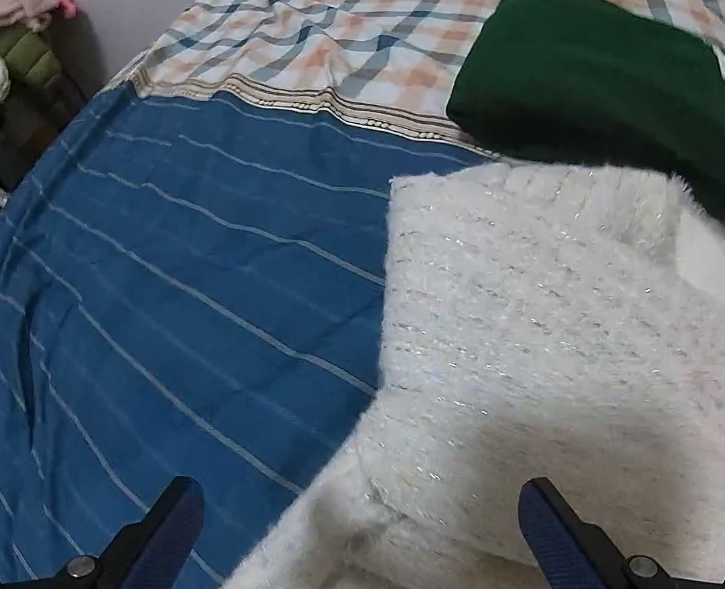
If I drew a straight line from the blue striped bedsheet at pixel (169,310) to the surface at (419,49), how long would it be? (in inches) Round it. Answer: approximately 15 in
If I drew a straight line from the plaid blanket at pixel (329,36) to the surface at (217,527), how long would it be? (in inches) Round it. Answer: approximately 21 in
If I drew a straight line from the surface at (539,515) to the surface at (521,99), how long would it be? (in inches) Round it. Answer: approximately 11 in
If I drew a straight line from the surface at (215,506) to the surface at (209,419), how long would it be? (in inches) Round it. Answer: approximately 2 in
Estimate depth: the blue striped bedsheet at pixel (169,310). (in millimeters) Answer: approximately 273 mm
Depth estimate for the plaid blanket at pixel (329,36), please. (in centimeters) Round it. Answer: approximately 46 cm
